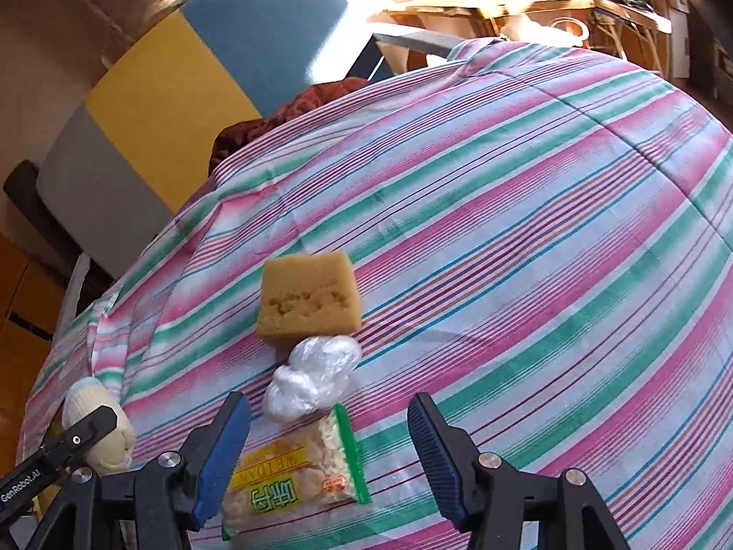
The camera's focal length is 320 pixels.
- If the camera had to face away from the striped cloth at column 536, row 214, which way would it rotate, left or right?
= left
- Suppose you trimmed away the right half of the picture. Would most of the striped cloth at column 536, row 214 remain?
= no
